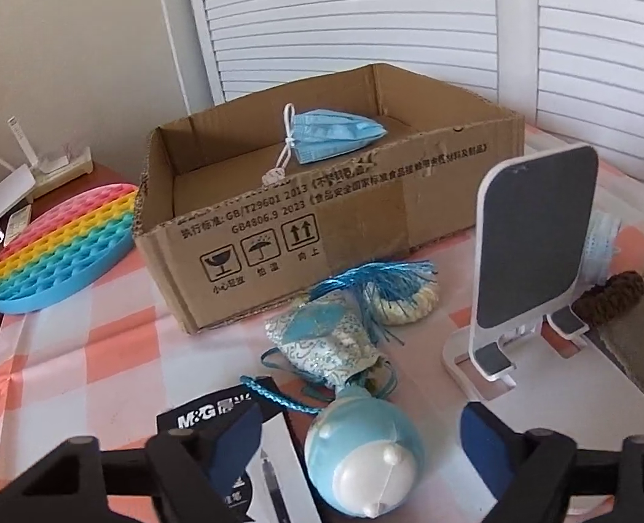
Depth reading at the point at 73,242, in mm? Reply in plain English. Along the camera's viewing axis, the point at 73,242 is 396 mm out.
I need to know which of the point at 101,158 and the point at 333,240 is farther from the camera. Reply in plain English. Between the point at 101,158 and the point at 333,240, the object deeper in the scene is the point at 101,158.
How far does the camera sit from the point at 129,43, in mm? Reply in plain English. From the viewpoint of this photo, the point at 129,43 is 872 mm away.
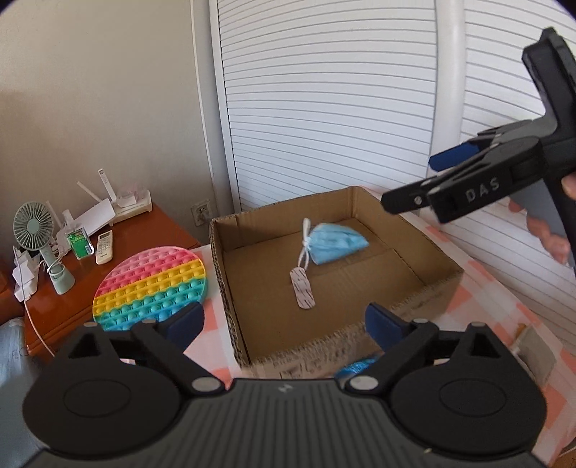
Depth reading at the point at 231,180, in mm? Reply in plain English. Along the camera's viewing axis, the point at 231,180 is 1027 mm out.
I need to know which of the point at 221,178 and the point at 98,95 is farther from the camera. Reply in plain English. Between the point at 221,178 and the point at 98,95, the object deeper in the scene is the point at 221,178.
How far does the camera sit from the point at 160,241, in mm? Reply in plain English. From the viewpoint of this photo, the point at 160,241 is 578 mm away.
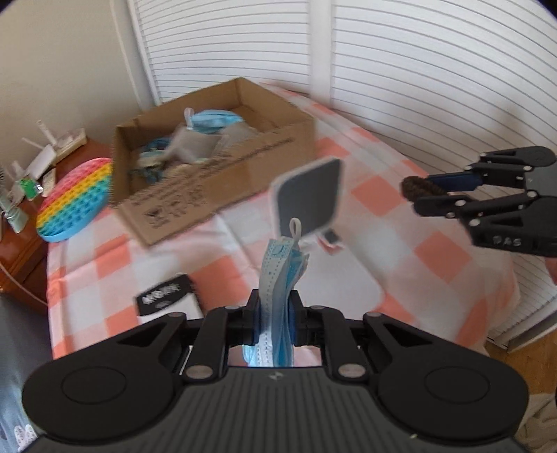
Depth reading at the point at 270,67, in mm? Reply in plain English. Along the camera's viewing axis, the point at 270,67 is 534 mm out.
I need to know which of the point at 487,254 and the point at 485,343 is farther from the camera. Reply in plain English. Between the point at 487,254 and the point at 485,343, the object deeper in the scene is the point at 487,254.
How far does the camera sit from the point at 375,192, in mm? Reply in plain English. From the viewpoint of this photo, the point at 375,192 is 313 mm away.
